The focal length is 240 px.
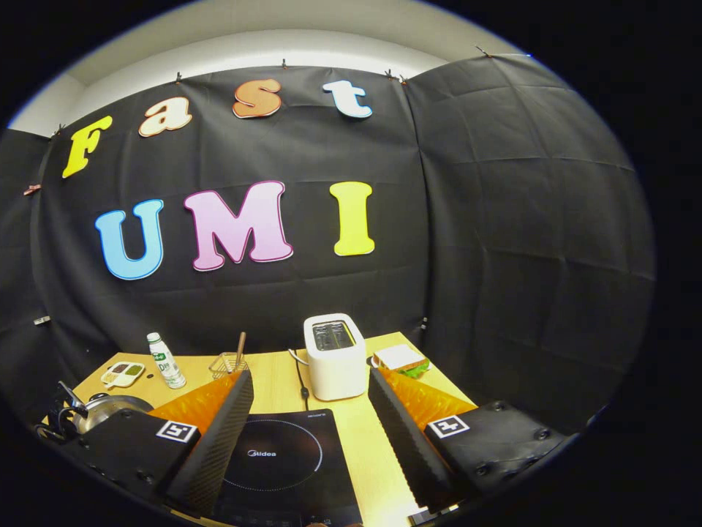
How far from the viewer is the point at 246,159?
0.73 meters

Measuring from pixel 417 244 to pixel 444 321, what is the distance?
16.27 inches

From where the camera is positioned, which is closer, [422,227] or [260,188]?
[260,188]

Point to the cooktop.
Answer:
(276, 461)

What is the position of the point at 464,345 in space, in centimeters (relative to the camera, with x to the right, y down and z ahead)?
(52.2, 39.7, 89.9)

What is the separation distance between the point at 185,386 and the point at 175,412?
0.65 metres

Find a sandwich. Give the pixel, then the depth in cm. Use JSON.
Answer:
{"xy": [401, 361], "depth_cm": 54.4}

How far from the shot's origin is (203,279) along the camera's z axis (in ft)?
2.36

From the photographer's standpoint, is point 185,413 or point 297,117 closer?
point 185,413

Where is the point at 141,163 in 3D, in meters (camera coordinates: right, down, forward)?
(-0.779, -0.465, 0.555)

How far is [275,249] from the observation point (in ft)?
2.64

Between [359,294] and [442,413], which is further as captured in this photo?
[359,294]

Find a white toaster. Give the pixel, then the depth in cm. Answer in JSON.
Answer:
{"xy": [336, 355], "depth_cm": 44.2}

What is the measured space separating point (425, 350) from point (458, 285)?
407 mm

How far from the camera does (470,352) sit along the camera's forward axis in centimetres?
87.1

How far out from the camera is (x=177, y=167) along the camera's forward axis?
62.8 centimetres

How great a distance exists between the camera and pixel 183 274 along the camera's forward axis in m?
0.69

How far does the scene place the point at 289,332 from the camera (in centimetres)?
86.0

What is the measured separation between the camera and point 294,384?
53.4 centimetres

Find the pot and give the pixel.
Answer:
[106,410]

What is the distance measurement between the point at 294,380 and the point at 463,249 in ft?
2.76
